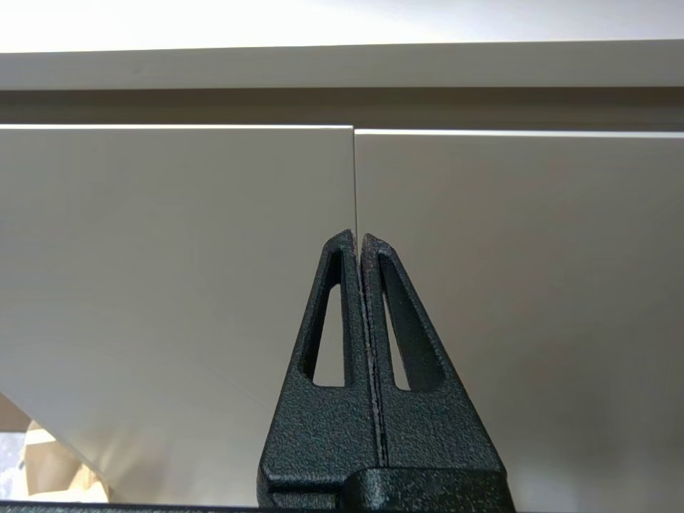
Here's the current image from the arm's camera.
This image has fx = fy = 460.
Q: Find the distance between the point at <158, 35> and the camera.
a: 27.5 cm b: 7.1 cm c: 54.2 cm d: 14.0 cm
A: a
Q: Please report the distance between the lens and the point at <33, 285>.
a: 29.2 cm b: 63.6 cm c: 19.8 cm d: 43.1 cm
A: d
Q: Which is the far one, the point at <193, 341> or the point at <645, 42>?
a: the point at <645, 42> b: the point at <193, 341>
A: b
Q: please estimate depth for the point at <95, 322>
a: 22.2 cm b: 46.4 cm
A: b
Q: Now find how far the point at <193, 341> is from the point at <645, 42>.
a: 183.8 cm b: 88.7 cm c: 42.8 cm
A: c
Q: Estimate the distance from the camera to the point at <47, 281>.
a: 69.6 cm b: 42.4 cm
A: b
